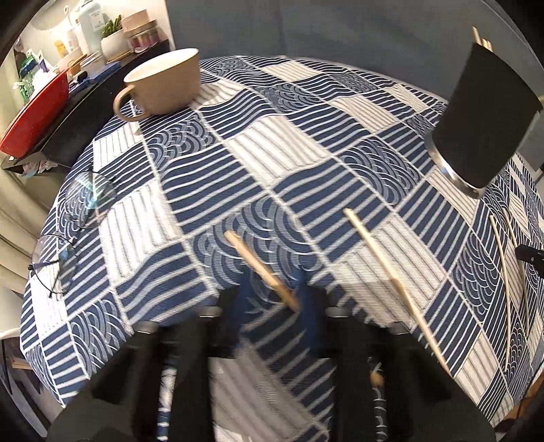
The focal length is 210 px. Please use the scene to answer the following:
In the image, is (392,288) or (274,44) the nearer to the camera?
(392,288)

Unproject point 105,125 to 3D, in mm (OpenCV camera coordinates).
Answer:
(-257, -150, 223)

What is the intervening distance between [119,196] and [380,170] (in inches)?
9.84

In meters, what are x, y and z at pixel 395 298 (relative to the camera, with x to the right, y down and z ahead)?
(0.087, 0.053, 0.120)

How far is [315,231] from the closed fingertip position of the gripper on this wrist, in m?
0.044

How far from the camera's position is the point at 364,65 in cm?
29.0

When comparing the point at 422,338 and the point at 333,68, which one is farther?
the point at 333,68

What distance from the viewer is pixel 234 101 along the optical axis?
0.223m

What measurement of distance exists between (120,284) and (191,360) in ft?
0.369

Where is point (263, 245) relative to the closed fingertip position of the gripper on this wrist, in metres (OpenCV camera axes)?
(-0.005, -0.019, 0.009)

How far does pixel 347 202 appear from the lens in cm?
15.6

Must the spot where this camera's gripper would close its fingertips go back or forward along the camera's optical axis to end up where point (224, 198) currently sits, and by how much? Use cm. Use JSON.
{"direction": "forward", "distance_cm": 2.6}

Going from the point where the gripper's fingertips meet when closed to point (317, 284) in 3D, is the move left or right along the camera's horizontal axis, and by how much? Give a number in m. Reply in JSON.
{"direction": "right", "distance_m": 0.030}

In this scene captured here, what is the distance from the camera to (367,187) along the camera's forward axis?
0.164 m

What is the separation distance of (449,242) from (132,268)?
268mm

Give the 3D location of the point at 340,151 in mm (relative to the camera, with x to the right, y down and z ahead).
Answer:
(66, -67, 183)

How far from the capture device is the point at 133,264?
13.0 cm

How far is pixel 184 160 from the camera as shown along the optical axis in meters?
0.177

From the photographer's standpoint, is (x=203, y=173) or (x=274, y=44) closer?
(x=203, y=173)

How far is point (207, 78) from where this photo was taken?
0.269 meters

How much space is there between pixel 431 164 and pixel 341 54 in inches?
10.76

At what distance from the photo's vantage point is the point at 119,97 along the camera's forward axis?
6.13 inches

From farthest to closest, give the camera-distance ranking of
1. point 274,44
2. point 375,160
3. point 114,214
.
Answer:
point 274,44 → point 375,160 → point 114,214

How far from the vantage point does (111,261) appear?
0.427 ft

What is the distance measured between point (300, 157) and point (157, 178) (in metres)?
0.130

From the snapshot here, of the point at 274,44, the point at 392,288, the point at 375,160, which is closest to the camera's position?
the point at 392,288
